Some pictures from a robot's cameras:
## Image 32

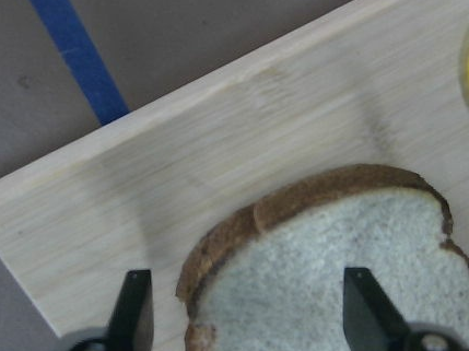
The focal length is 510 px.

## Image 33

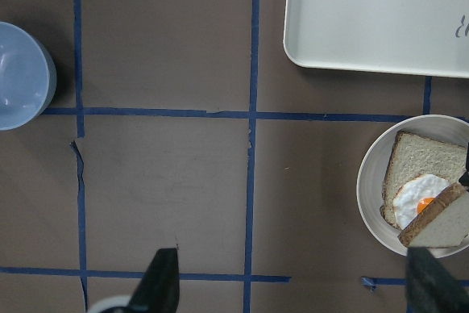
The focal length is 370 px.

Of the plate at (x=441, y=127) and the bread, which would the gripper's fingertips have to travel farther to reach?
the plate
